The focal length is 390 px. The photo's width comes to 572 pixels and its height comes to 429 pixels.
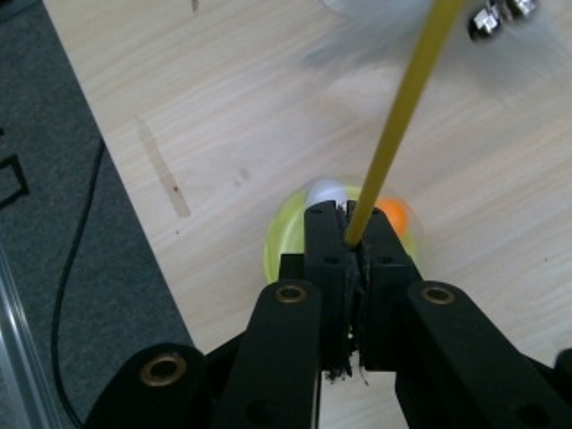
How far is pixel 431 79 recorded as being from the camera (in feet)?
0.895

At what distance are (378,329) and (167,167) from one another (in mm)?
245

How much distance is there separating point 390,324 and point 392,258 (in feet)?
0.047

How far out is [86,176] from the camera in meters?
1.025

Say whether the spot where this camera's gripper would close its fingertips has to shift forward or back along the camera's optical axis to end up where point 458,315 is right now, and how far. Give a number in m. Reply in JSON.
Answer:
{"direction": "back", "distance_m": 0.047}

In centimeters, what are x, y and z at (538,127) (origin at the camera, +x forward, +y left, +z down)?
(25.6, -17.4, -6.0)

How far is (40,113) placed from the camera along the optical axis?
1082mm

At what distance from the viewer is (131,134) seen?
30.3 cm

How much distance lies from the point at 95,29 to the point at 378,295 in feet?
1.125

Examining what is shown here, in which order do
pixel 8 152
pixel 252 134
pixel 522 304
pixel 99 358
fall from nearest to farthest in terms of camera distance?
pixel 522 304, pixel 252 134, pixel 99 358, pixel 8 152

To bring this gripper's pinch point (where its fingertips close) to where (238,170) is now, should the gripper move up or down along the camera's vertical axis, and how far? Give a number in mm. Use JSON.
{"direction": "up", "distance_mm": 39}

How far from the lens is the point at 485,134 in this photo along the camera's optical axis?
0.261 meters

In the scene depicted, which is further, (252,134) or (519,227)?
(252,134)

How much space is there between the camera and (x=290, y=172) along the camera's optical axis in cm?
27.9

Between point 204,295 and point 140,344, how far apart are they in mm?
757

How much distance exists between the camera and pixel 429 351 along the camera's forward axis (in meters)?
0.061

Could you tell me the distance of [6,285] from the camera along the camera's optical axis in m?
1.008

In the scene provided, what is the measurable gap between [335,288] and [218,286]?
199 mm

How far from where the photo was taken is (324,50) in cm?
28.9

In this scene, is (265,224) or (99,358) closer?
(265,224)

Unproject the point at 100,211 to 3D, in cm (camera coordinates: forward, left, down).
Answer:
(100.1, 46.4, -0.7)

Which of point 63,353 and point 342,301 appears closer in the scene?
point 342,301

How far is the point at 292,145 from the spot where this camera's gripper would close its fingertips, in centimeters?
17.9

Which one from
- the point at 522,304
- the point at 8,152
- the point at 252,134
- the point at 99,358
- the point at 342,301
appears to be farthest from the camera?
the point at 8,152

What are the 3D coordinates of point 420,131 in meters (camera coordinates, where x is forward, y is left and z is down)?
(0.268, -0.095, -0.059)

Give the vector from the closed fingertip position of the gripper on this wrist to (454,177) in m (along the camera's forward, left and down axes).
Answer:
(0.147, -0.100, -0.033)

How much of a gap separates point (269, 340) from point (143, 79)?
0.978 ft
